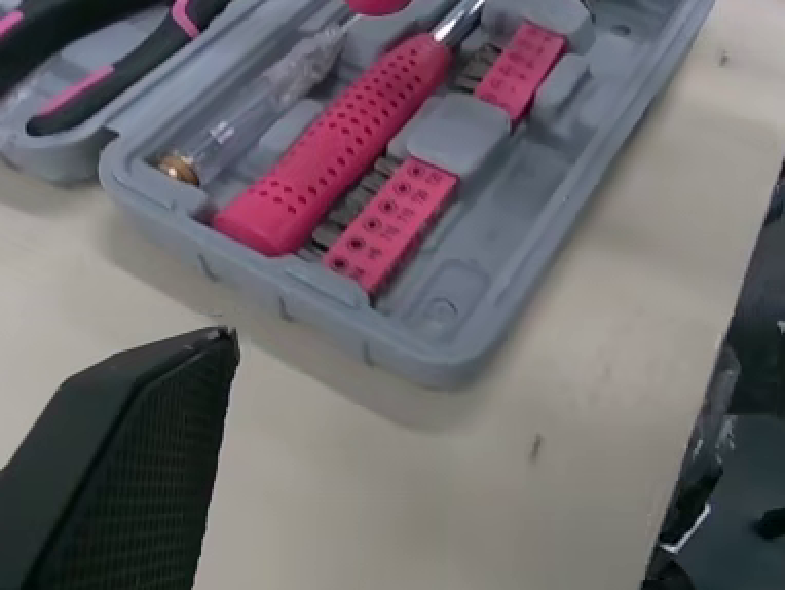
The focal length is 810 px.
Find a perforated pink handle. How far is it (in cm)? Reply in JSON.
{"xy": [276, 212], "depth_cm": 20.8}
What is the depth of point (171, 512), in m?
0.078
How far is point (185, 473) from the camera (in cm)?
8.3
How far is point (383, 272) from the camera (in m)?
0.200
